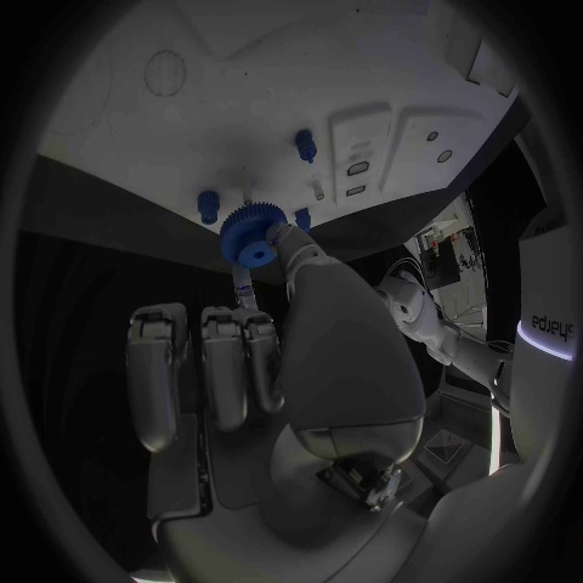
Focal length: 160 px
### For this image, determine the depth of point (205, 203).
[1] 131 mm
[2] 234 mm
1

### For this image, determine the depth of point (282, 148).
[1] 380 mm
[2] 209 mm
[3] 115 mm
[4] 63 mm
3

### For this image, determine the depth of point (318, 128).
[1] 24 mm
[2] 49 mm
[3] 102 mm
3

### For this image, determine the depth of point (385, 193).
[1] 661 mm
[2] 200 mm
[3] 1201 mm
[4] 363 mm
2

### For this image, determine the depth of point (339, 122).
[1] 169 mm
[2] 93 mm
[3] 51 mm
2

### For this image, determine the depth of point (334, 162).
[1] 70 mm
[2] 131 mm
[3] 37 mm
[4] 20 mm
2

